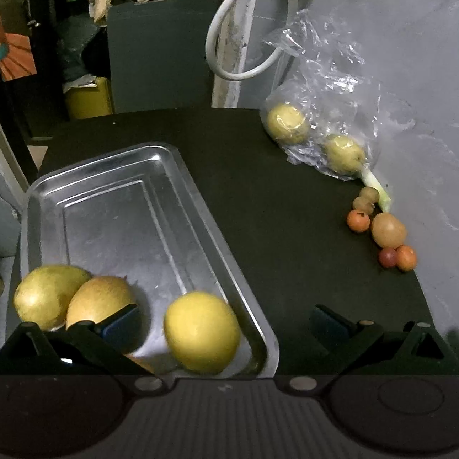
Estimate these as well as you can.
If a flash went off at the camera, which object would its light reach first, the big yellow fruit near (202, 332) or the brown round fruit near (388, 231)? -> the big yellow fruit
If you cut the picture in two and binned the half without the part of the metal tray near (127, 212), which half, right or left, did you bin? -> right
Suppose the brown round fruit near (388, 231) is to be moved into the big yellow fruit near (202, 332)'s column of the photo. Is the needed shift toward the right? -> no
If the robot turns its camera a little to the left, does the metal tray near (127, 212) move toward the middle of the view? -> yes
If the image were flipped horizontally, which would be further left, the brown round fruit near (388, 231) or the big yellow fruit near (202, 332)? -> the brown round fruit
